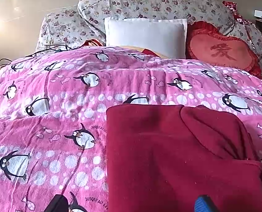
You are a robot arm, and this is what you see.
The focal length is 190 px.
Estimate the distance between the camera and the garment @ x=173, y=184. About 15.9cm
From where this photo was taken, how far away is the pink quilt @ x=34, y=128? About 30.1cm
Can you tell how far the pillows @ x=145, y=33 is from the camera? About 85.6cm
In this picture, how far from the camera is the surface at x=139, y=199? About 14.8cm
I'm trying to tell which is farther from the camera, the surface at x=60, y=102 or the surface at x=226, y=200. The surface at x=60, y=102
